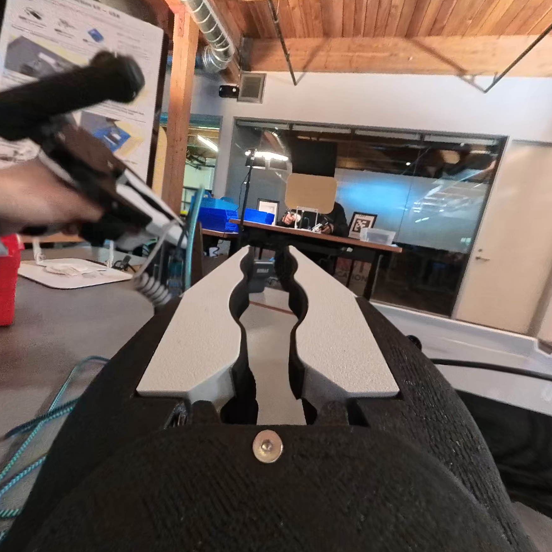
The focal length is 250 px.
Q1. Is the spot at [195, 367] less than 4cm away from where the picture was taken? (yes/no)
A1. no

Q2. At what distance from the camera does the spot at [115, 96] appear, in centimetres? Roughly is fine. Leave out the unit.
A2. 20

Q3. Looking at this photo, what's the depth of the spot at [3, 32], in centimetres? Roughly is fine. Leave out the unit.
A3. 47

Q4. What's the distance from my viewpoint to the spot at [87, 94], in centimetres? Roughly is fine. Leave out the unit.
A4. 19

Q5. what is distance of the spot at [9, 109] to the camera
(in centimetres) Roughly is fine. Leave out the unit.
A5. 18

